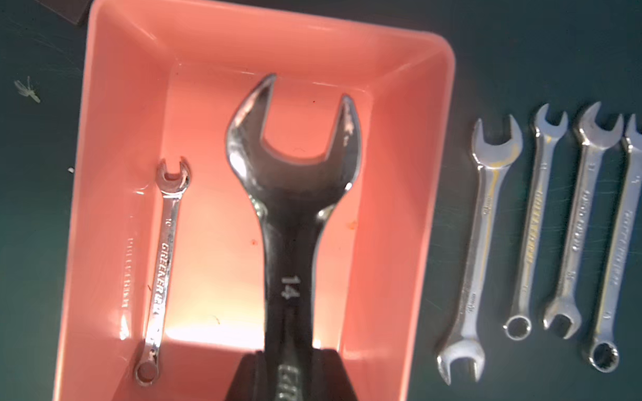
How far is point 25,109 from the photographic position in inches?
7.96

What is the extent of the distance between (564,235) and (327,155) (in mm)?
245

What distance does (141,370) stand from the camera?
0.22 metres

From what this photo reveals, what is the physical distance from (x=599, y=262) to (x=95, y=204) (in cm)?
32.4

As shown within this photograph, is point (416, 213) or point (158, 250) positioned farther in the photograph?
point (158, 250)

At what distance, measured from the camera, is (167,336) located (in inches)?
8.95

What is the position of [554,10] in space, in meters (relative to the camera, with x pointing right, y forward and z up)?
(0.154, 0.259, 0.121)

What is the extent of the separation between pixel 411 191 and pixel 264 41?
102 mm

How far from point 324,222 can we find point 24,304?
0.24 m

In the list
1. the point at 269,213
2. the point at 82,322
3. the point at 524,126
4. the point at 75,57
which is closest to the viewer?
the point at 269,213

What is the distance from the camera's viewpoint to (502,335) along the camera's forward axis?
0.27 meters

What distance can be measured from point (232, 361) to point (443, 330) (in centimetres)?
14.7

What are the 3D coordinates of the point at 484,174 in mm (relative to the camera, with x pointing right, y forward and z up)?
(107, 255, 17)

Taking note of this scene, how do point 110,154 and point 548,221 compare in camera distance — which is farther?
point 548,221

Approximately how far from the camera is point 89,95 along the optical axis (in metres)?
0.13

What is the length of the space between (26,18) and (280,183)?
0.23m

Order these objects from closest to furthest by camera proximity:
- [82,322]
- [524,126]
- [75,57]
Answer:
[82,322], [75,57], [524,126]

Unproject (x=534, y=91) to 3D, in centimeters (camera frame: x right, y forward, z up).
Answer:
(14.1, 26.0, 7.0)

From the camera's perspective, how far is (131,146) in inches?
6.90

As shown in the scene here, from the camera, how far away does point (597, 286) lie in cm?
28.0

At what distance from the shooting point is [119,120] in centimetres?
15.7

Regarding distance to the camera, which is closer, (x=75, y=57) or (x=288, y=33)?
(x=288, y=33)

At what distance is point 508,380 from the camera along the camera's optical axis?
274mm
